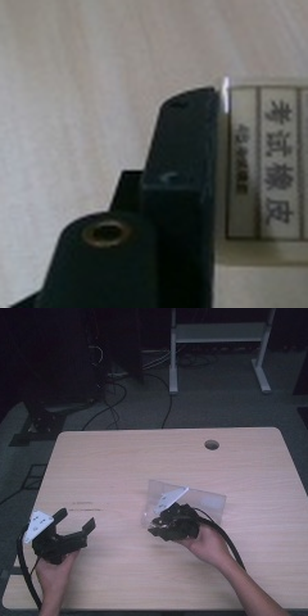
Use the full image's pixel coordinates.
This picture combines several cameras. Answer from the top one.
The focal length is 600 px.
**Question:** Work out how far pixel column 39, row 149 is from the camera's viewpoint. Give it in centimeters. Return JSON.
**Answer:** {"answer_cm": 17.7}

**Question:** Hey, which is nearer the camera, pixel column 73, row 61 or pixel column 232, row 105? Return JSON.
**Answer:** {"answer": "pixel column 232, row 105"}

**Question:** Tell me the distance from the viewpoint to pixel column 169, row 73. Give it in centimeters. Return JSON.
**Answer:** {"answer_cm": 18.1}

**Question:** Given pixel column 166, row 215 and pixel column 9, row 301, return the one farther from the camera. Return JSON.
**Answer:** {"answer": "pixel column 9, row 301"}

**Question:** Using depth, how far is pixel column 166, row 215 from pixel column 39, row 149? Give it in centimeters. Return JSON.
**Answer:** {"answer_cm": 10.8}

